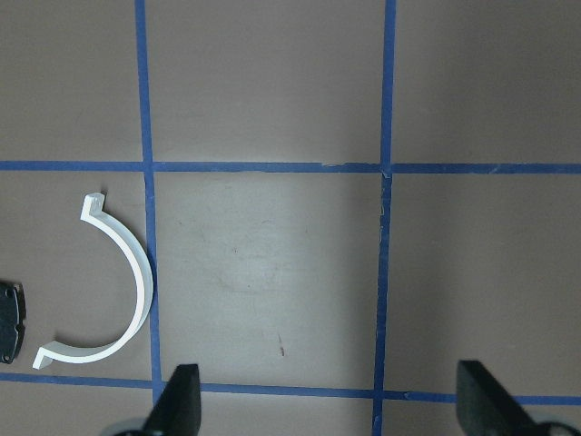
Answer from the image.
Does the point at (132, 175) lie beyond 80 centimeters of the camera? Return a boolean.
False
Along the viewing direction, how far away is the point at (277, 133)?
41.5 centimeters.
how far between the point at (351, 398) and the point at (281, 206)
21.8 centimeters.
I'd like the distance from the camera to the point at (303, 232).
42.7 centimeters.
